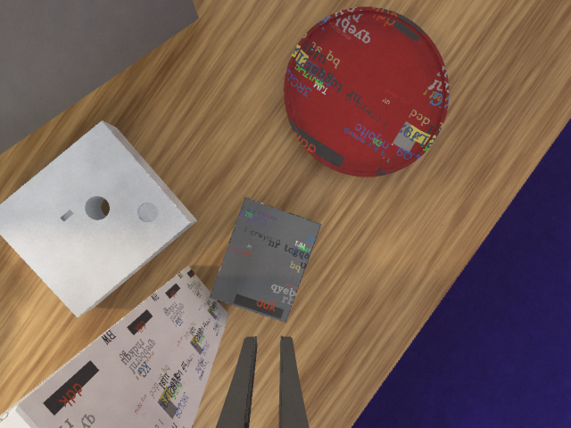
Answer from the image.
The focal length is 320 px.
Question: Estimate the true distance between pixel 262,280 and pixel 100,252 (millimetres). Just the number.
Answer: 130

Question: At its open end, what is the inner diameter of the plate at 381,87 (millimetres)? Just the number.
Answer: 137

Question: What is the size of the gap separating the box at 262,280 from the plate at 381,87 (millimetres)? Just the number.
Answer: 47

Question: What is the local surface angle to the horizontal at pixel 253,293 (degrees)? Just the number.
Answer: 0

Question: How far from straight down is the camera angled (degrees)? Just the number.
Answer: 4

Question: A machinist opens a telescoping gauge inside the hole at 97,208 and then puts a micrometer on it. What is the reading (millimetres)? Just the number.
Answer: 19

